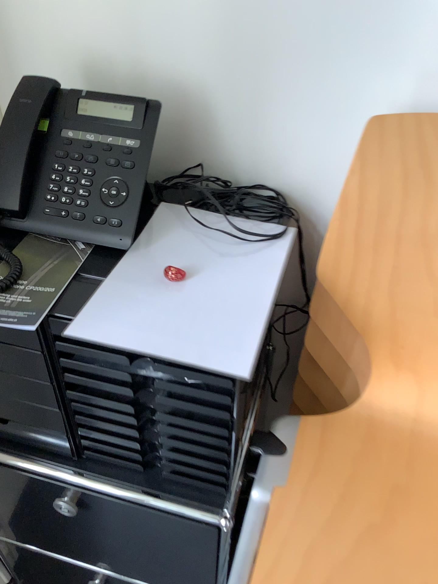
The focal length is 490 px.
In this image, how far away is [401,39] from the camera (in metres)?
0.60

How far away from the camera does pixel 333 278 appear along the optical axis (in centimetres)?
69

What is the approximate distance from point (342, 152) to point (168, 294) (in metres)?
0.34

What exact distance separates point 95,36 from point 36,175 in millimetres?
248

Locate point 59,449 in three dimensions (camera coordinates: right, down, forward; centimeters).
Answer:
(-25, 26, 76)

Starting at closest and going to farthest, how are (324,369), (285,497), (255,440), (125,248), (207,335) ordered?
(207,335) → (285,497) → (125,248) → (255,440) → (324,369)

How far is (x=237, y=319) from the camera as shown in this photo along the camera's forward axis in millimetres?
562

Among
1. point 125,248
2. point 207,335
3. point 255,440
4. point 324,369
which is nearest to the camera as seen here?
point 207,335

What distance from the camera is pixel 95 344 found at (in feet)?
1.86

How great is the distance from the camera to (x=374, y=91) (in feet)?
2.11

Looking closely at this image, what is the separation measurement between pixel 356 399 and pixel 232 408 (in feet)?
0.87

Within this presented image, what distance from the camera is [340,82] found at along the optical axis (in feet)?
2.14

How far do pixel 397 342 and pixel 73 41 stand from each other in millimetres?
675

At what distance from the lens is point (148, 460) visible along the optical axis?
743 mm

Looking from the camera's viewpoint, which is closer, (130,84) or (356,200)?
(356,200)

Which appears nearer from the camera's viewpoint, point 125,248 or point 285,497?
point 285,497

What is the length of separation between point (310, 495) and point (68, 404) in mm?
351

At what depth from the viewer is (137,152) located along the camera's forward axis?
0.66 metres

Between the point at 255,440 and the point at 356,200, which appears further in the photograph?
the point at 255,440

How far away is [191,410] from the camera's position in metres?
0.63

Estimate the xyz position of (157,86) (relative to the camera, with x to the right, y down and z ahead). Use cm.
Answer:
(-9, -31, 76)

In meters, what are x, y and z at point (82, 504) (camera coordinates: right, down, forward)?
(-0.22, 0.36, 0.79)

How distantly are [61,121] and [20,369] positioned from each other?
351 mm
